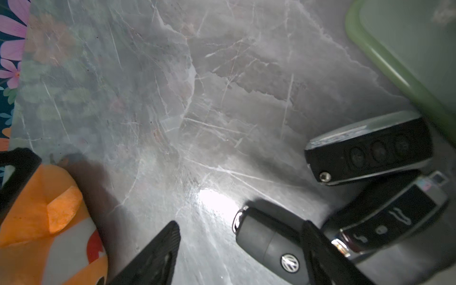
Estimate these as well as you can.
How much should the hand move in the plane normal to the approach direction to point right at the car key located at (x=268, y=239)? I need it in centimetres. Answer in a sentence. To line the gripper up with the car key located at (x=268, y=239) in its own frame, it should move 2.6 centimeters to the right and 3.4 centimeters down.
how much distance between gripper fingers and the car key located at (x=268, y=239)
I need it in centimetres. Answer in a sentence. Measured from the fingertips, the car key located at (x=268, y=239) is 4.6 centimeters away.
